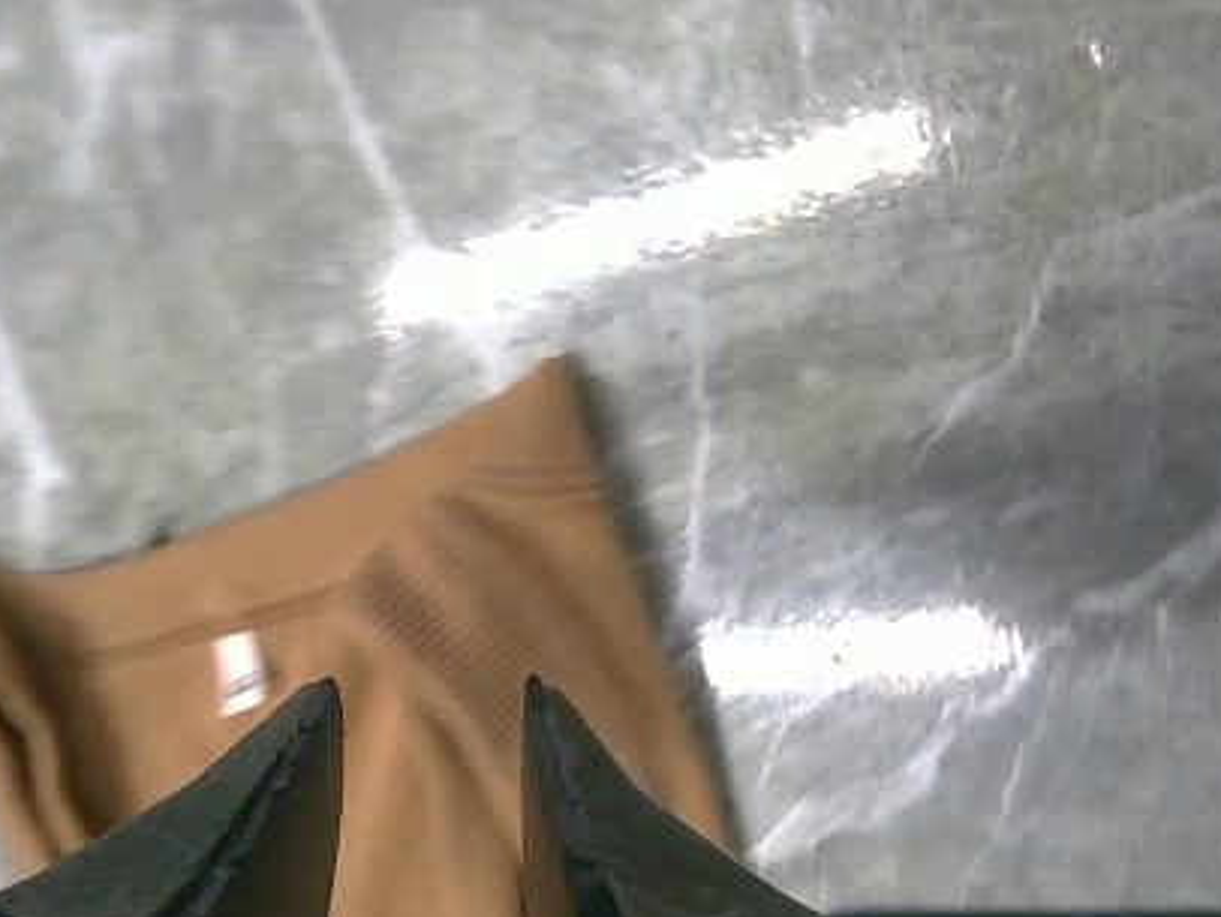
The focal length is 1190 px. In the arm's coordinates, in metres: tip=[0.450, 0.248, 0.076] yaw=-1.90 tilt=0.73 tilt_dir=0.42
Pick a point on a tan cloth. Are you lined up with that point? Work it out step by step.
Tan cloth: pixel (455, 572)
Spot straight below the gripper: (611, 583)
Gap right in the picture ≈ -0.021 m
Gap up in the picture ≈ 0.002 m
Picture right, in the arm's axes = (cos(yaw), sin(yaw)) = (cos(-1.90), sin(-1.90)) = (-0.323, -0.946)
Picture up, in the arm's axes = (-sin(yaw), cos(yaw)) = (0.946, -0.323)
Move = gap right × picture right + gap up × picture up = -0.021 × (-0.323, -0.946) + 0.002 × (0.946, -0.323) = (0.009, 0.019) m
Goal = tip + move = (0.450, 0.248) + (0.009, 0.019) = (0.459, 0.267) m
Length of the move = √(0.009² + 0.019²) = 0.021 m
Lined up (within 0.02 m)? 0.021 ≥ 0.02, so no
